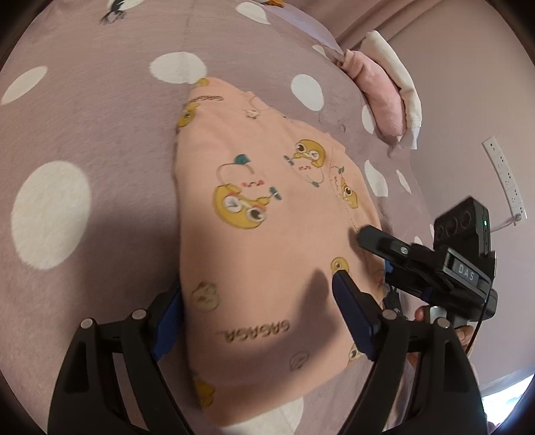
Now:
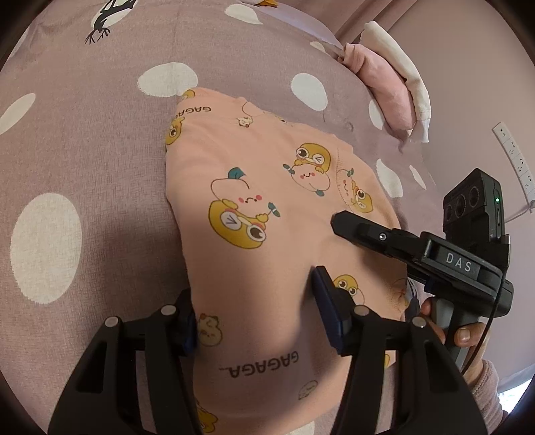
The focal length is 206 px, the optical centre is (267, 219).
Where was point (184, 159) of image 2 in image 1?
[197, 140]
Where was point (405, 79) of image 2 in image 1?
[400, 88]
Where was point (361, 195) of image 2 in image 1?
[348, 192]
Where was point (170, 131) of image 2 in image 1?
[184, 114]
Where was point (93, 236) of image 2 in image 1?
[103, 204]
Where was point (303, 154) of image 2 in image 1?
[301, 149]
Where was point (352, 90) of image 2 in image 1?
[348, 94]
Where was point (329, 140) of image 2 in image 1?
[324, 138]
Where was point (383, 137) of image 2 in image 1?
[373, 140]
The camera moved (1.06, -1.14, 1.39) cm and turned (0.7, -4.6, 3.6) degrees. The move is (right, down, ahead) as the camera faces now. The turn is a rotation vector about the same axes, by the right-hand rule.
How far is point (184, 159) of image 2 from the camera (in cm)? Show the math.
In image 1: (197, 140)
Lens distortion: too large to triangulate
Depth ≈ 10.9 cm
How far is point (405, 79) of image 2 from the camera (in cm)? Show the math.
In image 1: (400, 88)
Lens distortion: too large to triangulate
Depth ≈ 28.8 cm
